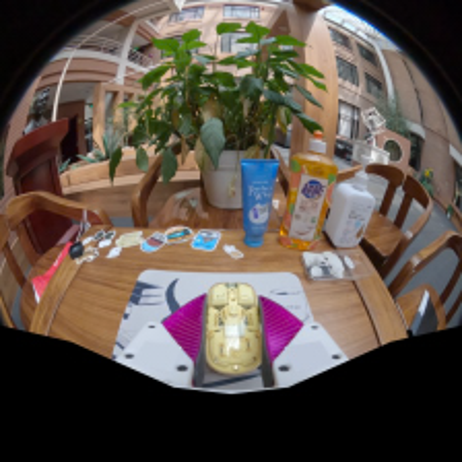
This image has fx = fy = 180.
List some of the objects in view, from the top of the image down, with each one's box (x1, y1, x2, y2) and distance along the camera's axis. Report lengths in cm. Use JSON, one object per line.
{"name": "orange liquid soap bottle", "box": [278, 132, 338, 250], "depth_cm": 25.3}
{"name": "wooden chair", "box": [132, 155, 289, 231], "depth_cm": 83.4}
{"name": "white pump bottle", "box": [326, 157, 375, 248], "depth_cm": 29.1}
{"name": "blue squeeze tube", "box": [241, 159, 278, 248], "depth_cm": 27.0}
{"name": "sticker", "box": [165, 227, 194, 243], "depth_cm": 36.6}
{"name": "sticker", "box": [192, 229, 221, 252], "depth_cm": 35.3}
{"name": "sticker", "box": [116, 231, 144, 248], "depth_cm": 34.1}
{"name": "sticker", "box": [93, 231, 105, 241], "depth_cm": 34.4}
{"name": "sticker", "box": [140, 233, 167, 254], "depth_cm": 34.0}
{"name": "sticker", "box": [223, 245, 243, 260], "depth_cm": 32.9}
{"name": "sticker", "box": [107, 248, 122, 258], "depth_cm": 30.5}
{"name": "sticker", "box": [74, 248, 99, 264], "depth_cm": 29.0}
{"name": "clear plastic bag", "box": [301, 250, 369, 280], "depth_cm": 28.1}

